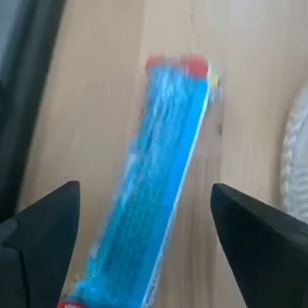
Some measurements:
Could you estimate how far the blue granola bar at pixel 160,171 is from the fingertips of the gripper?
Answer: 0.014 meters.
